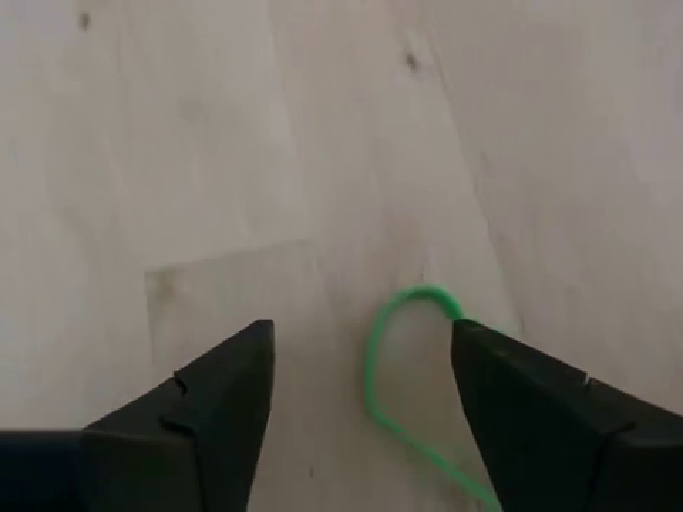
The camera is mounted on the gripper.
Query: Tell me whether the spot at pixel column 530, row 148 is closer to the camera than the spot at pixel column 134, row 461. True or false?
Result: False
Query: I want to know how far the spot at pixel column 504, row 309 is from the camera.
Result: About 12.1 centimetres
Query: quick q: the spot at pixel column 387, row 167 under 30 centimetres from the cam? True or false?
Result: True
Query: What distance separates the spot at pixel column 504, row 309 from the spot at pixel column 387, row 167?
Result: About 4.9 centimetres
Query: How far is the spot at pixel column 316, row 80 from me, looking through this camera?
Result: About 13.5 centimetres
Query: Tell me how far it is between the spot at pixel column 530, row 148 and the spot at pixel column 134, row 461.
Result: About 12.6 centimetres
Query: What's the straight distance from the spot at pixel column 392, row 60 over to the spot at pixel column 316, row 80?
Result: About 2.3 centimetres
